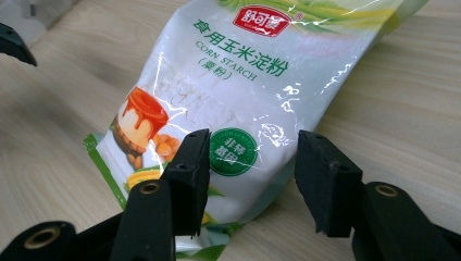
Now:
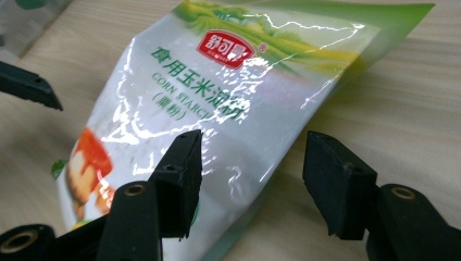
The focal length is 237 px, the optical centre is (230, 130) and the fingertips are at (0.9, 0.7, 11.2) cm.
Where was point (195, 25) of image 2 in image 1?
[228, 3]
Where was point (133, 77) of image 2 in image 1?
[178, 44]
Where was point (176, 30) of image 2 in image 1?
[212, 7]
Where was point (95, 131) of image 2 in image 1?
[146, 90]
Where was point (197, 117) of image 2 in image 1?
[243, 77]
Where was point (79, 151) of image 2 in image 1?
[130, 109]
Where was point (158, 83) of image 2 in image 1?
[201, 49]
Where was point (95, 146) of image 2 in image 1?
[148, 102]
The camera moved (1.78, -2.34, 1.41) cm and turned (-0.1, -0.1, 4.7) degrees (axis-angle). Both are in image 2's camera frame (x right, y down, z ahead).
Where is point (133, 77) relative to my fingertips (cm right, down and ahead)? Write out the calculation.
Same point in image 1: (178, 44)
Lens distortion: small
Corrected for the turn = (178, 44) rotated by (0.1, 0.1, -4.7) degrees = (172, 48)
Parallax in x = 172 − 133 = 39 px
Pixels from centre = 172 − 230 = -58 px
Depth = (focal length × move right − pixels from centre × move ahead) ÷ parallax = (237 × 1.78 − (-58) × 1.41) ÷ 39 = (421.86 − (-81.78)) ÷ 39 = 503.64 ÷ 39 = 12.9 cm
Right of the camera = (x − centre x) × depth ÷ focal length = (133 − 230) × 12.9 ÷ 237 = -5.3 cm
Down from the camera = (y − centre y) × depth ÷ focal length = (77 − 130) × 12.9 ÷ 237 = -2.9 cm
From the fingertips = (right, down, depth) − fingertips = (-5.3, -2.9, 12.9) − (0.9, 0.7, 11.2) = (-6.2, -3.6, 1.7) cm
Between the fingers? no
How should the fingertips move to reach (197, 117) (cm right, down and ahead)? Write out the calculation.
Same point in image 1: (243, 77)
Lens distortion: small
Corrected for the turn = (243, 77) rotated by (0.1, 0.1, -4.7) degrees = (239, 76)
Parallax in x = 239 − 197 = 42 px
Pixels from centre = 239 − 230 = 9 px
Depth = (focal length × move right − pixels from centre × move ahead) ÷ parallax = (237 × 1.78 − 9 × 1.41) ÷ 42 = (421.86 − 12.69) ÷ 42 = 409.17 ÷ 42 = 9.7 cm
Right of the camera = (x − centre x) × depth ÷ focal length = (197 − 230) × 9.7 ÷ 237 = -1.4 cm
Down from the camera = (y − centre y) × depth ÷ focal length = (117 − 130) × 9.7 ÷ 237 = -0.5 cm
From the fingertips = (right, down, depth) − fingertips = (-1.4, -0.5, 9.7) − (0.9, 0.7, 11.2) = (-2.3, -1.2, -1.5) cm
Between the fingers? maybe
